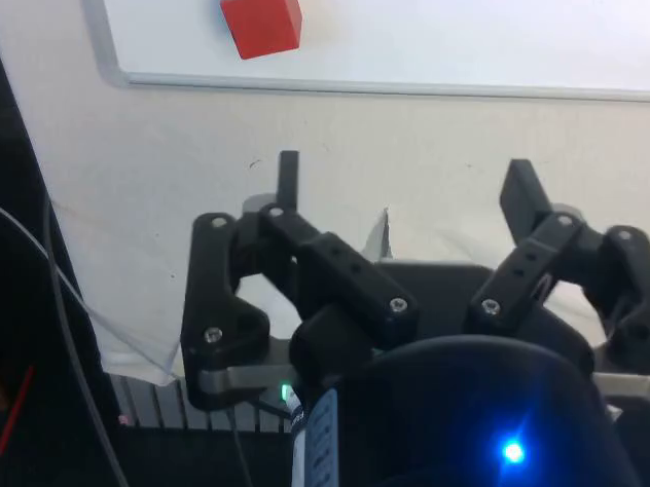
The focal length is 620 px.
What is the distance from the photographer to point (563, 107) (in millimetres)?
602

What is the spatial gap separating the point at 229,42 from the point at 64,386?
34.80 inches

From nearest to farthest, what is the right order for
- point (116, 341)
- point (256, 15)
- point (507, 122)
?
point (256, 15) < point (507, 122) < point (116, 341)

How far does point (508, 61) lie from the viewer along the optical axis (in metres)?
0.567

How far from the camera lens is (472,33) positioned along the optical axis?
1.801 ft

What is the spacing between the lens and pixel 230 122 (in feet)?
2.048

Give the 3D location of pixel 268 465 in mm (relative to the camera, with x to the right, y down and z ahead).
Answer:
(-99, 393, 1102)

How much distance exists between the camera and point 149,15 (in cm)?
54.4

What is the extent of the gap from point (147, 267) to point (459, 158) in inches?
15.62

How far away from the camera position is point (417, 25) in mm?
545

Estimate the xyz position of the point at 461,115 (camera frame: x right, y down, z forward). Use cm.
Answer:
(13.3, -12.5, 61.2)

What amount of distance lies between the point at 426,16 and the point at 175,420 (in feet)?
2.537

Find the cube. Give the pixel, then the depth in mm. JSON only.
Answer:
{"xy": [261, 24], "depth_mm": 485}

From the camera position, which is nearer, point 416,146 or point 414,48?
point 414,48

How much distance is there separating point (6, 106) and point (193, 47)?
34.45 inches

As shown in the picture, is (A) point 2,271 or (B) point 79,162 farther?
(A) point 2,271

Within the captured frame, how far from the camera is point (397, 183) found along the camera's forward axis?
26.50 inches

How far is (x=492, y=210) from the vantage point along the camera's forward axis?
27.34 inches
